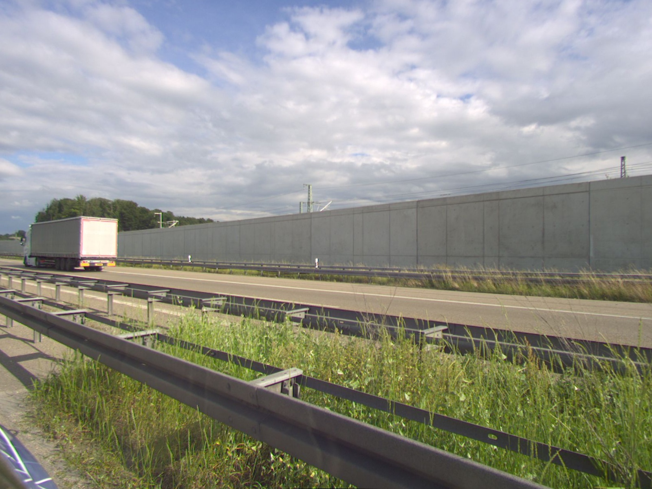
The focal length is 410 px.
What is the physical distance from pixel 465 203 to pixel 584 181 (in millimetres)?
6354

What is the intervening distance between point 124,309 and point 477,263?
65.3 ft

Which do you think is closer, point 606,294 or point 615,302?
point 615,302

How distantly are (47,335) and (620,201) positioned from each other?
23.3 m

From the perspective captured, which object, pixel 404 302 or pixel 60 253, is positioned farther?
pixel 60 253

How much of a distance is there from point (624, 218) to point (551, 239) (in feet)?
11.1

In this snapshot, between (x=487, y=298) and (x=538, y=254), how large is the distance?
945cm

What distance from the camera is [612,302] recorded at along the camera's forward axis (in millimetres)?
13954

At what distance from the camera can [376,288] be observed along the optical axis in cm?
1980

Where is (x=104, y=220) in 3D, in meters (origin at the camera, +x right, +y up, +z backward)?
(-15.68, 1.65, -29.01)

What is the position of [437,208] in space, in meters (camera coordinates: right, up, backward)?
(7.21, 2.30, -26.23)

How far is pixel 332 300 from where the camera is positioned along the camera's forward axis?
13246 millimetres

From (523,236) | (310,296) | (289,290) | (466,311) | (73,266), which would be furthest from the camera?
(73,266)

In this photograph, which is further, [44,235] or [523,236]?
[44,235]

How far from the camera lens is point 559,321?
910 cm

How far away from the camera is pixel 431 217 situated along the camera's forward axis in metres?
26.5

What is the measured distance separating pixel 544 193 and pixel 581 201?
6.00 ft

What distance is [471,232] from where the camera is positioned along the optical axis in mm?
24698

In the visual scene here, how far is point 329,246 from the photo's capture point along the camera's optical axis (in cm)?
3252

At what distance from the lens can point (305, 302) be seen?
12650mm

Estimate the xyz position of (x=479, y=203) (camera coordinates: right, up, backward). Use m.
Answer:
(9.31, 2.39, -24.41)

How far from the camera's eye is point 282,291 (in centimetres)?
1716

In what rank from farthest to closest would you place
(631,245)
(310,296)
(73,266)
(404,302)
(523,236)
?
(73,266), (523,236), (631,245), (310,296), (404,302)
